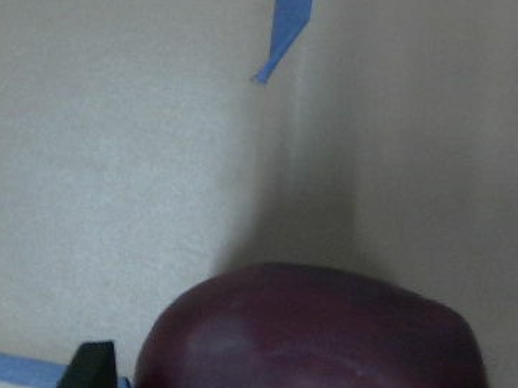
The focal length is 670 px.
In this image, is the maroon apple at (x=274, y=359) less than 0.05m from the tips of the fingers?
yes
